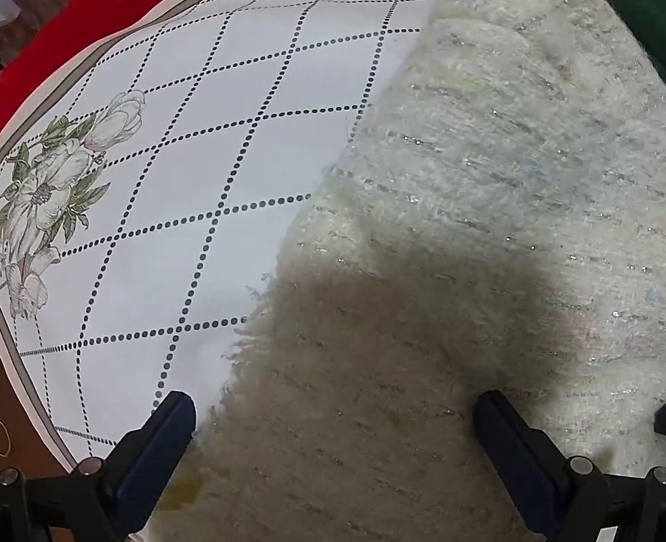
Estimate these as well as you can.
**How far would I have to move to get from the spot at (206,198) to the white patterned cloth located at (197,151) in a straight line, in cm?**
Approximately 2.6 cm.

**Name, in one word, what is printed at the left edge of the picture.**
Flowers

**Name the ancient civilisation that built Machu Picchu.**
The Inca

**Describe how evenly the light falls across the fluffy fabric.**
The light is uneven, with a soft dark shadow over the lower middle of the fabric.

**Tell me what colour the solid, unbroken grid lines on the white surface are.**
They're dotted lines, and they're black.

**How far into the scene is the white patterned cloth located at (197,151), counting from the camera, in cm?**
I'd say 14.3 cm.

